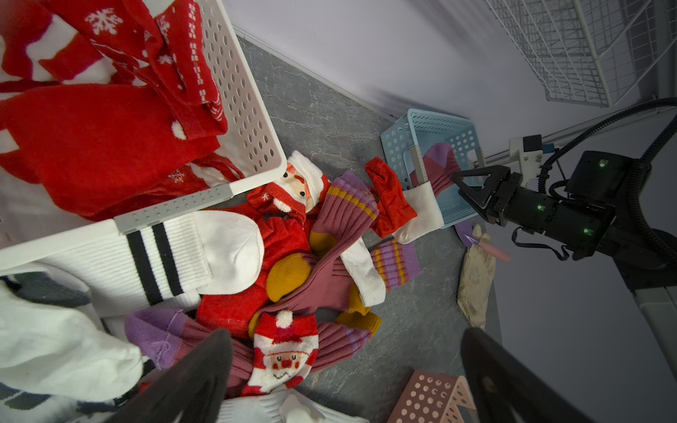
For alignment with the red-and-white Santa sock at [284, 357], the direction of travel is left.
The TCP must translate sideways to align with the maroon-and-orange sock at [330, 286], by 16 millimetres to the left.
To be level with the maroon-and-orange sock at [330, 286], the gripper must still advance 192 millimetres.
